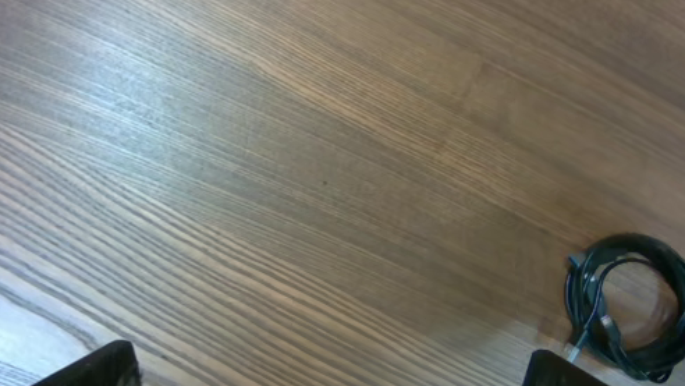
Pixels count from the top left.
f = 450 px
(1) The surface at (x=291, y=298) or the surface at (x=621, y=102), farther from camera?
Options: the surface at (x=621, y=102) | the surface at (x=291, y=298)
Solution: the surface at (x=621, y=102)
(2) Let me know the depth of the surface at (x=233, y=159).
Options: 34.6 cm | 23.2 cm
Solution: 34.6 cm
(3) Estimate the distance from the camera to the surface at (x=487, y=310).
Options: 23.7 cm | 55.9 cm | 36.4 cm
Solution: 36.4 cm
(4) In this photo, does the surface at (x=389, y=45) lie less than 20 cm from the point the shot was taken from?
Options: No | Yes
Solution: No
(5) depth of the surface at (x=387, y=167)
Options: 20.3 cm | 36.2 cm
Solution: 36.2 cm
